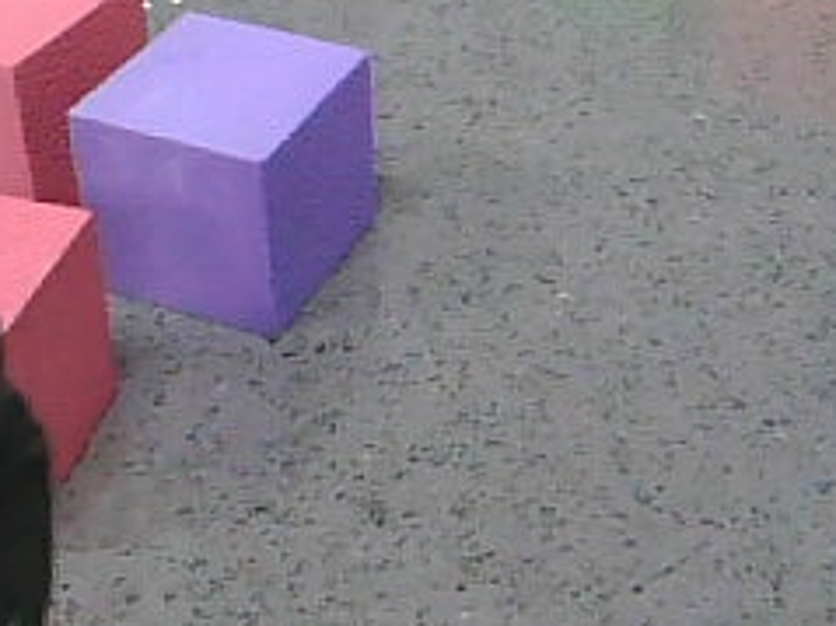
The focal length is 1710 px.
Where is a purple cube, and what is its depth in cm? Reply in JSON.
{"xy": [229, 159], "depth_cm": 44.2}
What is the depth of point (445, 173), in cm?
53.8
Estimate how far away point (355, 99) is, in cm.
48.4
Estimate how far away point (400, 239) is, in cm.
51.0
